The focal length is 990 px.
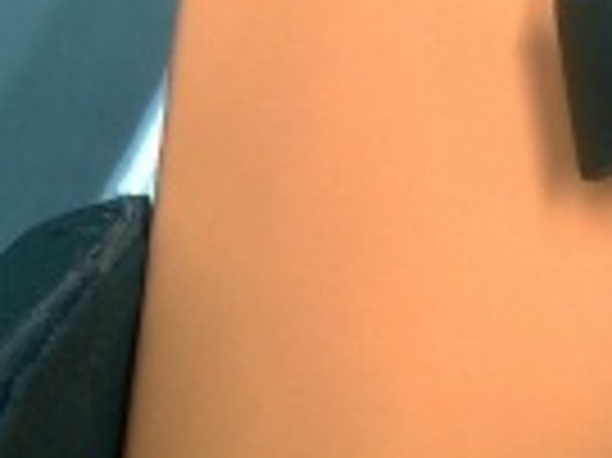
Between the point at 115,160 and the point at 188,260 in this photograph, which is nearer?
the point at 188,260

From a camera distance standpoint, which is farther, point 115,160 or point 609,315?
point 115,160

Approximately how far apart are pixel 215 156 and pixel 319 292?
0.052ft

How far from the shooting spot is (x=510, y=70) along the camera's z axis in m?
0.091

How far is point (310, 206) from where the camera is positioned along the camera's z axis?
87 mm

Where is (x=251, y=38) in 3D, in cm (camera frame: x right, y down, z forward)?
(-0.5, -1.8, 9.3)

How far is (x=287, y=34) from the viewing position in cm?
9.3

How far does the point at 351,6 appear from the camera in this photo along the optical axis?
9.4 centimetres

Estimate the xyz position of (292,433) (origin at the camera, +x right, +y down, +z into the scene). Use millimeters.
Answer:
(-1, 16, 81)

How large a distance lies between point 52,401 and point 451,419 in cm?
3.1

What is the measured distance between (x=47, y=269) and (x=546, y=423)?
41 mm

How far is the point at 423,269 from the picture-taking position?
8.4 centimetres

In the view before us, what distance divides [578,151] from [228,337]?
3.4 cm

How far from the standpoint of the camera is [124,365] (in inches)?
3.35

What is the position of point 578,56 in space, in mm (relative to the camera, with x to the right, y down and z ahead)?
(24, -15, 85)

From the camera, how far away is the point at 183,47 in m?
0.093

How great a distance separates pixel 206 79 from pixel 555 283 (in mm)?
37

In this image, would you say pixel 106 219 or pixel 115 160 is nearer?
pixel 106 219

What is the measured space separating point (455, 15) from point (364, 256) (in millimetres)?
26

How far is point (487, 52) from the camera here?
0.092 m

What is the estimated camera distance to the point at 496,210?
86 mm
